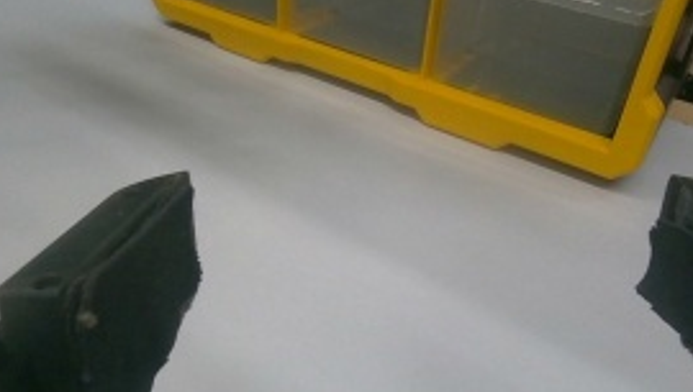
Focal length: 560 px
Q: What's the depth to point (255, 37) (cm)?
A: The range from the camera to point (255, 37) is 41 centimetres.
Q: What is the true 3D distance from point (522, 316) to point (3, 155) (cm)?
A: The distance separating point (522, 316) and point (3, 155) is roughly 27 centimetres.
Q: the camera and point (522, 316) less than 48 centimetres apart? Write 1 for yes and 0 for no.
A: 1
